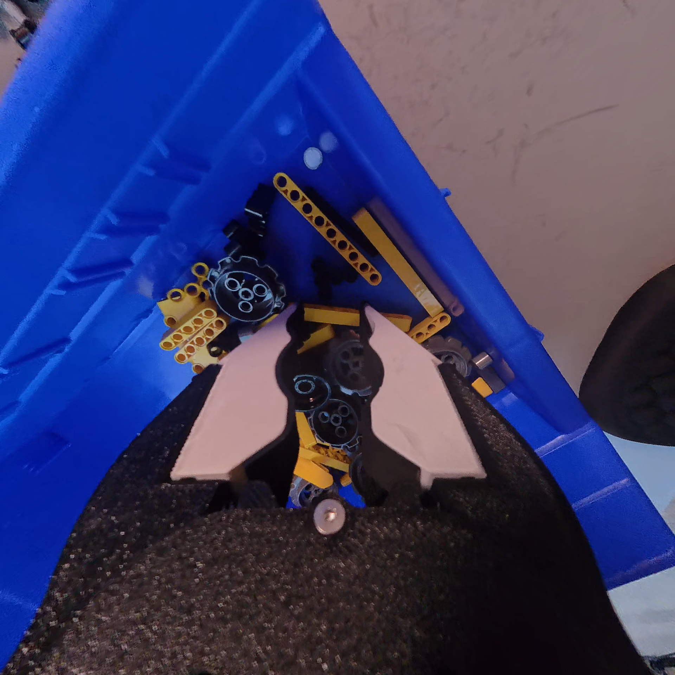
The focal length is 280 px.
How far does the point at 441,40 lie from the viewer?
0.119 metres

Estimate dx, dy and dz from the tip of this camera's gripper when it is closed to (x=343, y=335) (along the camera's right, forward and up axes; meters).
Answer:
(0.004, 0.012, -0.013)

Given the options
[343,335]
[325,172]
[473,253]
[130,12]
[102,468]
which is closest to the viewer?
[130,12]

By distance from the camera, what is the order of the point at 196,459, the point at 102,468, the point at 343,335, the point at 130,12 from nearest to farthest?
the point at 130,12 < the point at 196,459 < the point at 343,335 < the point at 102,468

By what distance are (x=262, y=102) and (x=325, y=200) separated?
0.188 ft

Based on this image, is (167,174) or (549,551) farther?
(167,174)

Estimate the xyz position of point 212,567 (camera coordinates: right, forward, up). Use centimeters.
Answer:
(-2.0, 4.5, -3.7)

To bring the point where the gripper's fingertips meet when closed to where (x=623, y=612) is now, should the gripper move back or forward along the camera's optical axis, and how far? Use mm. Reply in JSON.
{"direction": "forward", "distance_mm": 809}

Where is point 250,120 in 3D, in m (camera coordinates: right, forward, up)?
(-0.028, 0.089, 0.069)

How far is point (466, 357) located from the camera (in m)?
0.166

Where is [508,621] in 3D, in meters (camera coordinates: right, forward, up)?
(0.025, 0.041, -0.041)

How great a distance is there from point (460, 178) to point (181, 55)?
0.417ft

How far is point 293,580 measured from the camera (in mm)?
44

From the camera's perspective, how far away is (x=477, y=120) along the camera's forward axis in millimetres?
131

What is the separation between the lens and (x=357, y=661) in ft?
0.123

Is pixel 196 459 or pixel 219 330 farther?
pixel 219 330

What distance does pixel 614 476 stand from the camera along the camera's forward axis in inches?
4.87

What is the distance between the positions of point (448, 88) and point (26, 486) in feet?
1.059

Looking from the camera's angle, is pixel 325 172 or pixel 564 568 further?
pixel 325 172

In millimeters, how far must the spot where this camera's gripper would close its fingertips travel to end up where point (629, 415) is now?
197

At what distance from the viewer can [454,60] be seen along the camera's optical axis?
122mm

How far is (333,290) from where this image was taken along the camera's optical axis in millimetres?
163

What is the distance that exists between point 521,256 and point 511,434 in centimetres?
12.4

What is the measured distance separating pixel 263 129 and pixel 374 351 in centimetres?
8.8

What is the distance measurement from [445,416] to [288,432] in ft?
0.139

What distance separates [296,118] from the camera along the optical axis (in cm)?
11.0

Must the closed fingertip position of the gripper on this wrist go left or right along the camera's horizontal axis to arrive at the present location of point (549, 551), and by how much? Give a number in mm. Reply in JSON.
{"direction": "right", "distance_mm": 38}
